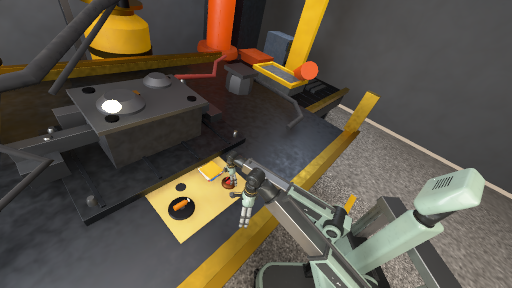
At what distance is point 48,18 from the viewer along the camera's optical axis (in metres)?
2.91

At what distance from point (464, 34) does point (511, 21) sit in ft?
1.61

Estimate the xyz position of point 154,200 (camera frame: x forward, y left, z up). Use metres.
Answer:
(1.209, 0.639, -0.356)

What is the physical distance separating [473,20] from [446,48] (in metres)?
0.46

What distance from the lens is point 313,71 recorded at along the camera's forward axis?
282.1 cm

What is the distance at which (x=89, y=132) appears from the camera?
1192mm

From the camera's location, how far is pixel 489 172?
373.4cm

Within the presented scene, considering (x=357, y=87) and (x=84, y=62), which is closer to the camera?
(x=84, y=62)

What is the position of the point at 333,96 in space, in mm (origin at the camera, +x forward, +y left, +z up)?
(3269, -1319, 808)

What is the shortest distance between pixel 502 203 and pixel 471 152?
977mm

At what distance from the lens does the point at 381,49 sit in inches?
161.93

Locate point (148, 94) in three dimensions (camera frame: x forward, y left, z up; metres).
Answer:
(1.367, 0.765, 0.352)

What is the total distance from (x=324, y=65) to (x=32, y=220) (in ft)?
18.16

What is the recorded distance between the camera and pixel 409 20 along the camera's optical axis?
12.053 feet

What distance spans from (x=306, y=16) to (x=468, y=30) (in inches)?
107.87

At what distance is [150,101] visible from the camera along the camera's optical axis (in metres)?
1.31

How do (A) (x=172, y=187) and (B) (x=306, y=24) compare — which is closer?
(A) (x=172, y=187)

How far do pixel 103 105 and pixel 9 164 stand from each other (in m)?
0.78

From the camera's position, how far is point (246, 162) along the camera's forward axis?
3.828ft

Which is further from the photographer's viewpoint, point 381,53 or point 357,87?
point 357,87

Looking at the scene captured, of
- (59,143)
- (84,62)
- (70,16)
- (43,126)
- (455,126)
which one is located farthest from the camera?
(455,126)

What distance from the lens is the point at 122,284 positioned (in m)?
0.88

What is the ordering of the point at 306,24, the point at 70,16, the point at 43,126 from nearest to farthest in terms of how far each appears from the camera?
1. the point at 43,126
2. the point at 70,16
3. the point at 306,24
